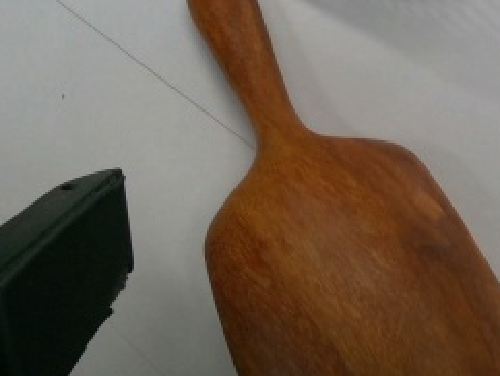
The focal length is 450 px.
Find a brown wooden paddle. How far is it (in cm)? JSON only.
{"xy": [346, 226], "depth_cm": 13.8}
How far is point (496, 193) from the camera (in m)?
0.179
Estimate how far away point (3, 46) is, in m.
0.223
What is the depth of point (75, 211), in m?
0.074
